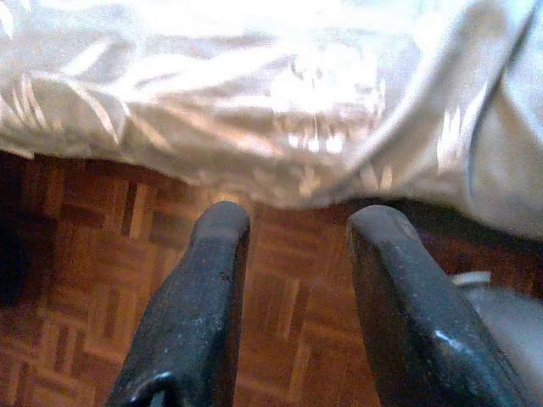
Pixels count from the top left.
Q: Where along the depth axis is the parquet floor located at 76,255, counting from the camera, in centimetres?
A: It's 83.2 centimetres away.
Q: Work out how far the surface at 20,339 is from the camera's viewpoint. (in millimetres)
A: The depth is 866 millimetres.
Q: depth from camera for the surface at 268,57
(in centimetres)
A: It's about 26.0 centimetres away.
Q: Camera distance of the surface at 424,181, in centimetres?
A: Depth: 25.7 centimetres.
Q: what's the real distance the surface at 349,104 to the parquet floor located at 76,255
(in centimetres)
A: ~81.3 centimetres
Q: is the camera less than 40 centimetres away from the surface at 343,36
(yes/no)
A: Yes
